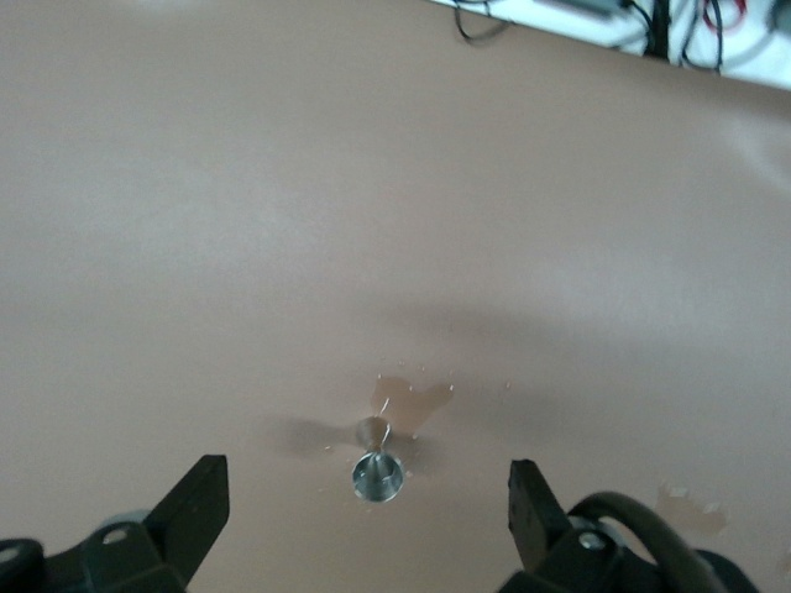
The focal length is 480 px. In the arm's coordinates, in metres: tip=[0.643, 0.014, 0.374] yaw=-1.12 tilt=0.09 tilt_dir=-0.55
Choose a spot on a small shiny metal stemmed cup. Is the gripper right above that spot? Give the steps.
Small shiny metal stemmed cup: at (380, 477)
Spot straight below the gripper: (364, 344)
Gap right in the picture ≈ 0.012 m
Gap up in the picture ≈ -0.116 m
Picture right, in the arm's axes = (cos(yaw), sin(yaw)) = (cos(-1.12), sin(-1.12)) = (0.436, -0.900)
Picture up, in the arm's axes = (-sin(yaw), cos(yaw)) = (0.900, 0.436)
Move = gap right * picture right + gap up * picture up = 0.012 * (0.436, -0.900) + (-0.116) * (0.900, 0.436) = (-0.099, -0.061) m
Goal = tip + move = (0.643, 0.014) + (-0.099, -0.061) = (0.544, -0.047) m
Distance to move = sqrt((-0.099)^2 + (-0.061)^2) = 0.116 m
Lined up (within 0.02 m)? 0.116 >= 0.02, so no
